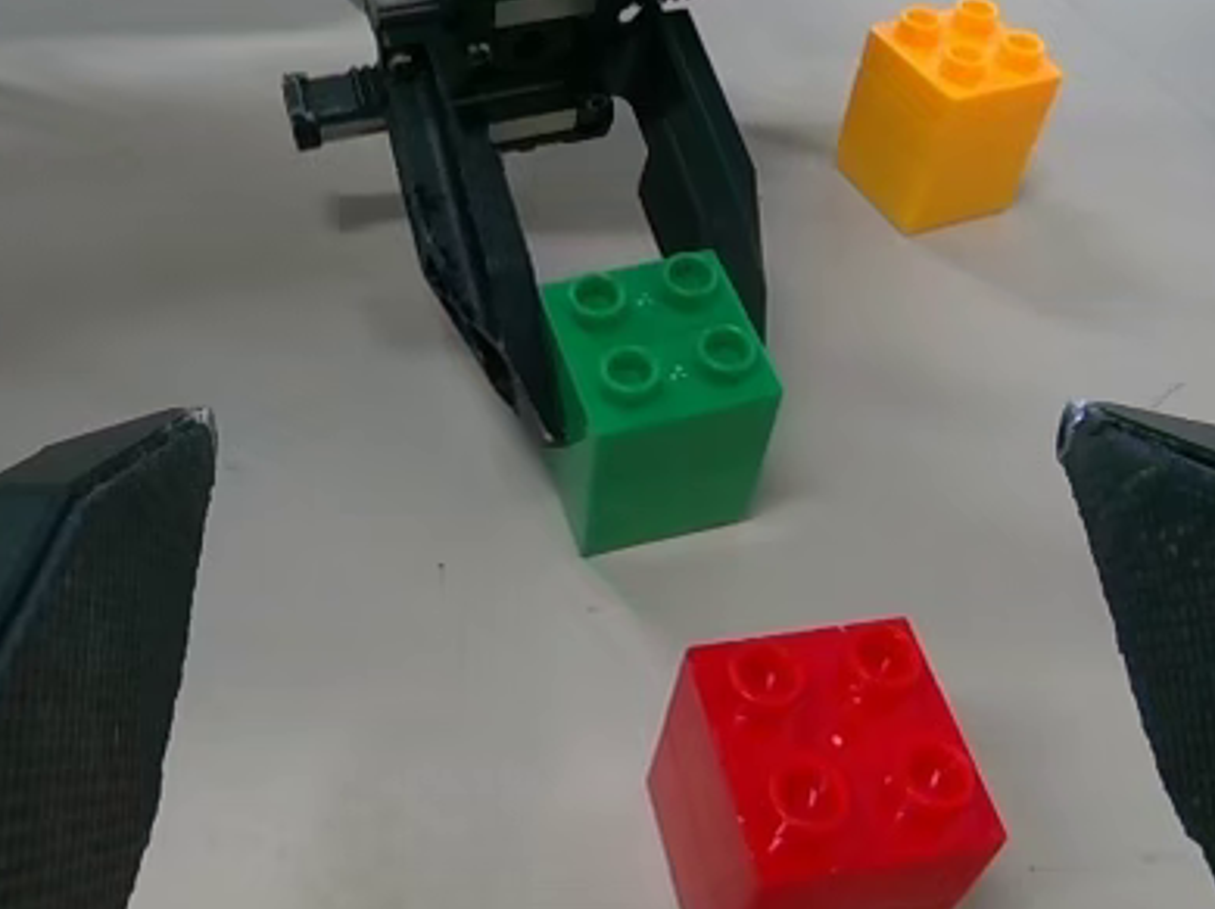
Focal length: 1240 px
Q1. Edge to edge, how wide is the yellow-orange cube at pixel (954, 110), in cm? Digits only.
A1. 4.1

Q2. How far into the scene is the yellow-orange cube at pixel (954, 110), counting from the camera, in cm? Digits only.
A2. 24.8

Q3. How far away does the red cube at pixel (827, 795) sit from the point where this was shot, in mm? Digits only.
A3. 136

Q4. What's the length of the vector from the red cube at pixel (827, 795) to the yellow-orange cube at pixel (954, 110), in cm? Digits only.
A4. 15.6

